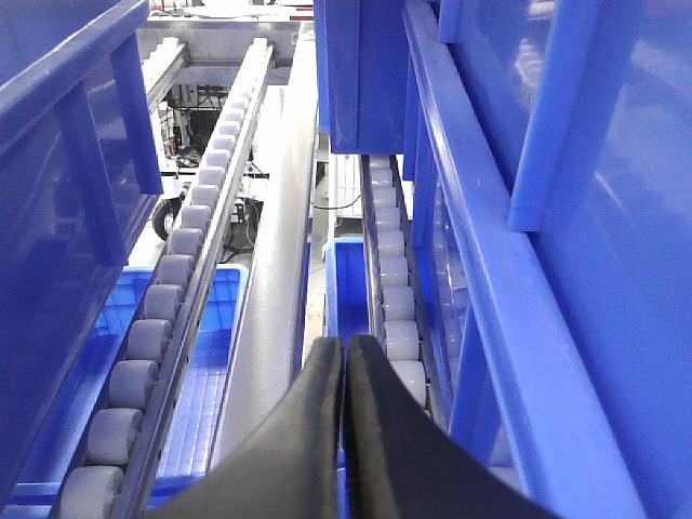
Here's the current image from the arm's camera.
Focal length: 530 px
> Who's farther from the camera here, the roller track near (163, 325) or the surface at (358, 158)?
The surface at (358, 158).
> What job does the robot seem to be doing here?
It seems to be handling blue bins on a roller rack, though the exact step isn't clear.
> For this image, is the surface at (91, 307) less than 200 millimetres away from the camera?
No.
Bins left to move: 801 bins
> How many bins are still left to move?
There are 801 bins left to move.
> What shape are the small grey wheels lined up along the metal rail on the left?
Short cylinders
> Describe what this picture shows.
A dark gripper points forward between blue bins on a metal rack with rows of grey rollers, with more blue containers below and wiring and equipment in the background.
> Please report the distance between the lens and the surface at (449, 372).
332 millimetres.
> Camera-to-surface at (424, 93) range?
281 millimetres.
